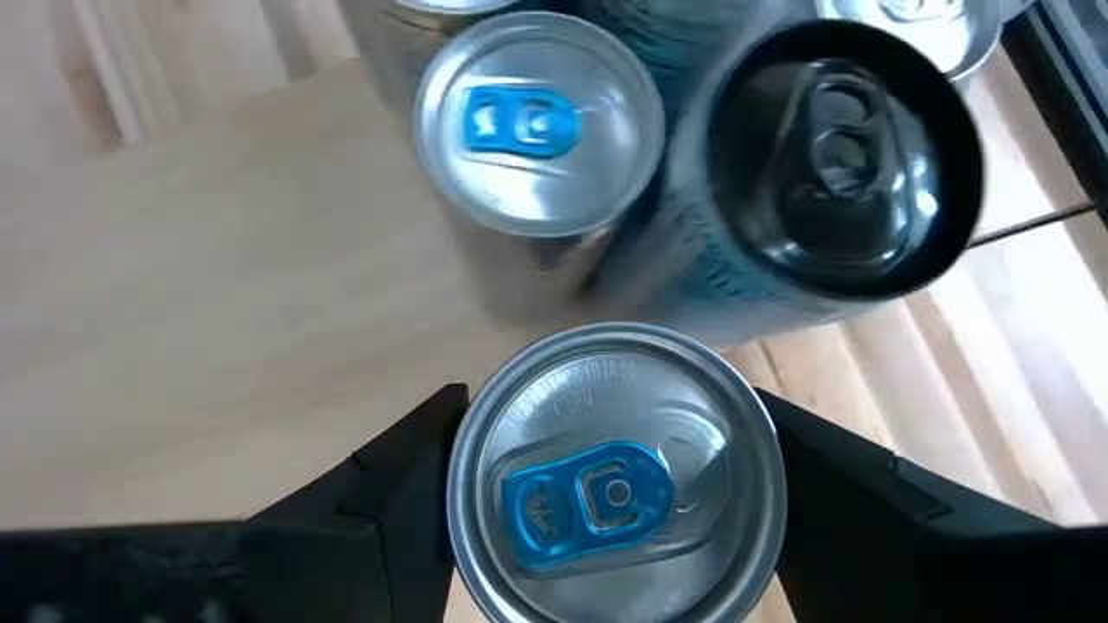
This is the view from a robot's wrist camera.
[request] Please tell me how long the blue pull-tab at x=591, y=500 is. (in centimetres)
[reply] 2.4 centimetres.
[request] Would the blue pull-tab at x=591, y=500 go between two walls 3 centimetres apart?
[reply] Yep.
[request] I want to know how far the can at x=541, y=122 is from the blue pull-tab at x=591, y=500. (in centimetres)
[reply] 7.8 centimetres.
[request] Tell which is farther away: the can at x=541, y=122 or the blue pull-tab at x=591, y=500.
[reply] The can.
